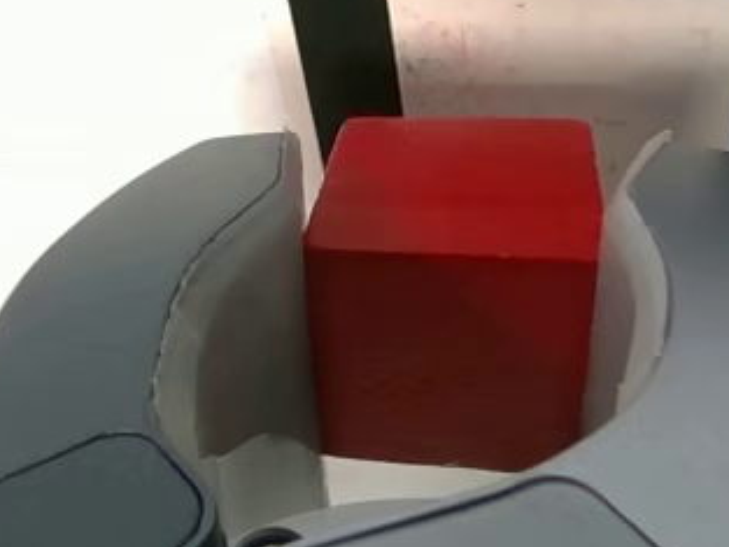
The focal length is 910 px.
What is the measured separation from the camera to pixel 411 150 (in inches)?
5.15

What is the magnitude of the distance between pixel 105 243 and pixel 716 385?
61mm

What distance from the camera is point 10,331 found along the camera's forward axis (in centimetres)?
8.6

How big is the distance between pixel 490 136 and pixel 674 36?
0.166 ft

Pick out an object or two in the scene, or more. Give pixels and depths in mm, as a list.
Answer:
- red cube [455,282]: 113 mm

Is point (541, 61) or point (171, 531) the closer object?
point (171, 531)

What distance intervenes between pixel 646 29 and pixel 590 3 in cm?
1.1

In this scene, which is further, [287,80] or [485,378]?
[287,80]

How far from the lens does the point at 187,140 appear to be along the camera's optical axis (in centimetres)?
18.7

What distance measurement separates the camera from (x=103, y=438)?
0.244 ft

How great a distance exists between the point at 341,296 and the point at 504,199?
2.5 centimetres

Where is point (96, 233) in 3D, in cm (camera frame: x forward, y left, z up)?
(9.7, 2.9, 0.4)

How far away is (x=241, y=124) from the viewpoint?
183 millimetres

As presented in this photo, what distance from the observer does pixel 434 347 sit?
118 mm

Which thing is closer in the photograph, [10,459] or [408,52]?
[10,459]

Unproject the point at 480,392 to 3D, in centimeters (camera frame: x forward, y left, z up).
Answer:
(12.0, -1.5, -1.5)

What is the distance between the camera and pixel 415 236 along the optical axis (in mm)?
114

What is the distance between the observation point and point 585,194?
120 millimetres
